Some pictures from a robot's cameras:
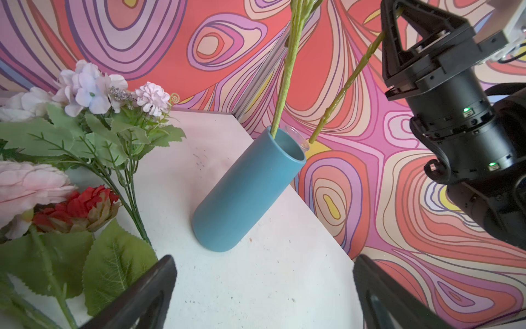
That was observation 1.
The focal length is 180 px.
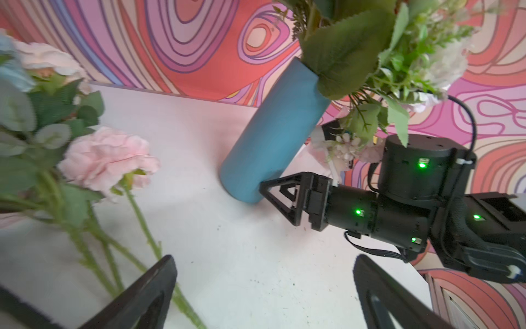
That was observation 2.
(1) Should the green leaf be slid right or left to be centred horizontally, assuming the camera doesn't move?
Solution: left
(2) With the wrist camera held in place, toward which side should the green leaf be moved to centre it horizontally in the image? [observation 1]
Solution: right
